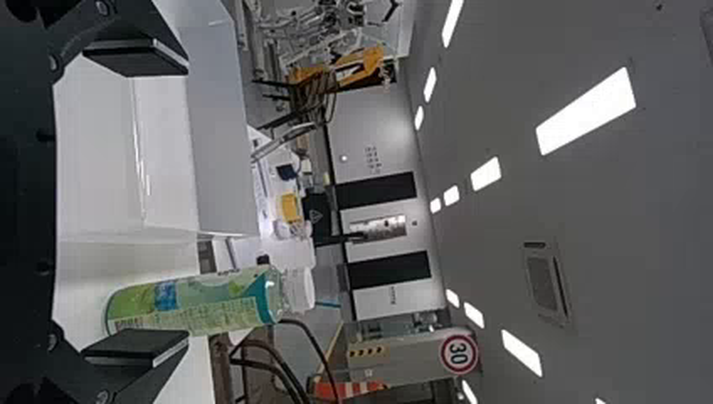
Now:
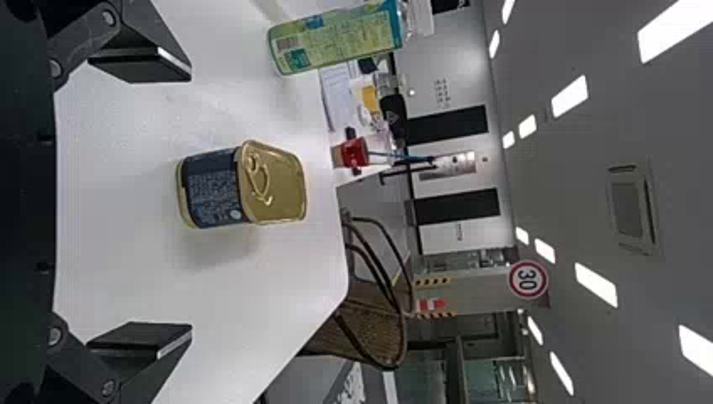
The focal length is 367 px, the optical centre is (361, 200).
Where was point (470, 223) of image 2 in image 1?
[402, 285]
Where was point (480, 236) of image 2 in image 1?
[412, 299]
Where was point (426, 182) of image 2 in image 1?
[359, 246]
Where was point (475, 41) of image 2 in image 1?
[401, 112]
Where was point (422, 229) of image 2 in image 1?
[356, 294]
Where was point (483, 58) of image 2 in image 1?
[410, 129]
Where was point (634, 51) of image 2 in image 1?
[535, 143]
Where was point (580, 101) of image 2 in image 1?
[495, 180]
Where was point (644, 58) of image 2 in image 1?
[543, 151]
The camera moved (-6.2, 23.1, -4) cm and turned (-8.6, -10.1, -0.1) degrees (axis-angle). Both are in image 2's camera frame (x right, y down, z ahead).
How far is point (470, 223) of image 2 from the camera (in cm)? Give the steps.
Match in image 1: (402, 285)
Lens distortion: small
With the camera's turn undone = (402, 285) rotated by (8.6, 10.1, 0.1) degrees = (468, 230)
Disparity in y = 230 − 223 = 7 px, too small to triangulate
Depth by eye ≈ 894.3 cm
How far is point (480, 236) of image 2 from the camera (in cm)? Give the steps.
Match in image 1: (412, 299)
Lens distortion: small
With the camera's turn undone = (412, 299) rotated by (8.6, 10.1, 0.1) degrees = (478, 245)
Disparity in y = 245 − 236 = 9 px, too small to triangulate
Depth by eye ≈ 894.2 cm
